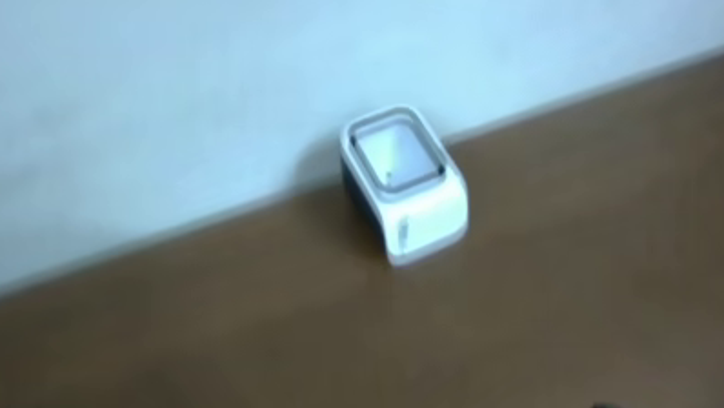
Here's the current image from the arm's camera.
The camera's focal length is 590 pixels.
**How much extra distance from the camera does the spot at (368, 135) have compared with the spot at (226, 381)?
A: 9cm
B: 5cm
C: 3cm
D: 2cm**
A

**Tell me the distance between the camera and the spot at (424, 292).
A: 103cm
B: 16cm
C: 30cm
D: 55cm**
D

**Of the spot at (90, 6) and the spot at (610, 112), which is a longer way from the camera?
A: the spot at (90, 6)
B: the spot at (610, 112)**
B

